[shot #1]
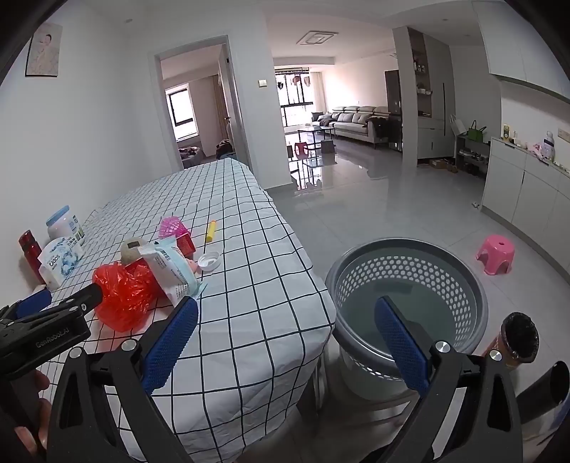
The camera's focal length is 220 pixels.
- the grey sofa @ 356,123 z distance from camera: 177.2in
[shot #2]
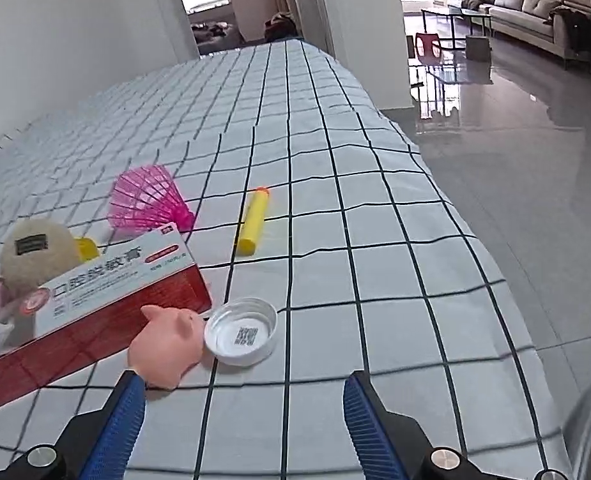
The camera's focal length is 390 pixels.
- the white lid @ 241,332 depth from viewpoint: 8.3in
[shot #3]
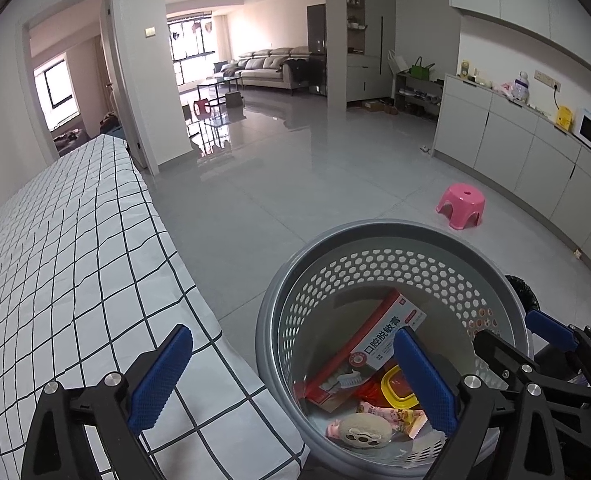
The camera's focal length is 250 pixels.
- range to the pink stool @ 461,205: 50.3in
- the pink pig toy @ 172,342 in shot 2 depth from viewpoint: 7.2in
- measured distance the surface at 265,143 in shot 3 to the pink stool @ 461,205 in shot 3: 69.9in
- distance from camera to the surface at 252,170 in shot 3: 74.6in
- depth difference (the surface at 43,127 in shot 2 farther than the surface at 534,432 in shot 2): 27.0in
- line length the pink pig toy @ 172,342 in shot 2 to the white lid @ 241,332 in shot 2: 1.7in
